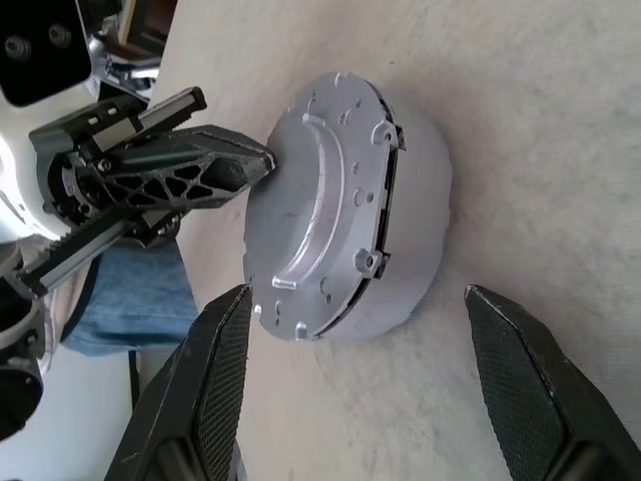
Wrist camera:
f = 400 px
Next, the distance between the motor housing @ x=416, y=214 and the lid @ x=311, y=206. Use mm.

30 millimeters

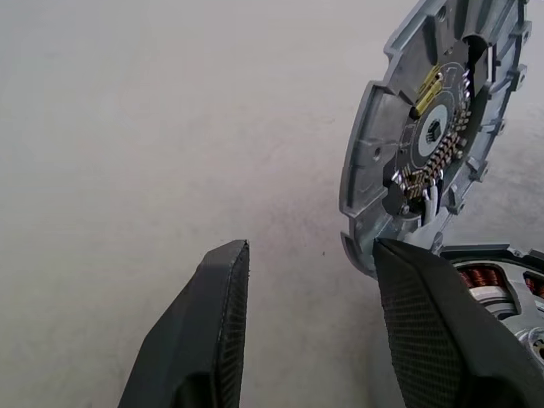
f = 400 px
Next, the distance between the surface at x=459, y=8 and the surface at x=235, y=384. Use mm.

102 millimeters

